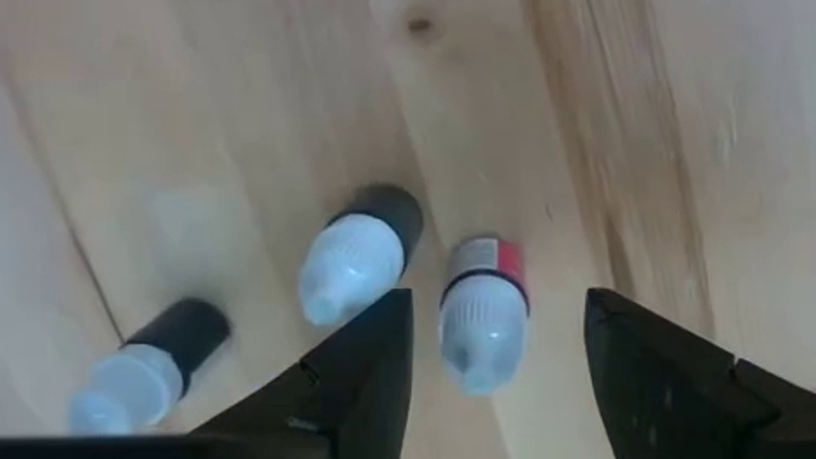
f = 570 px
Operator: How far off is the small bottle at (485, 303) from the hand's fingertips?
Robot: roughly 7 mm
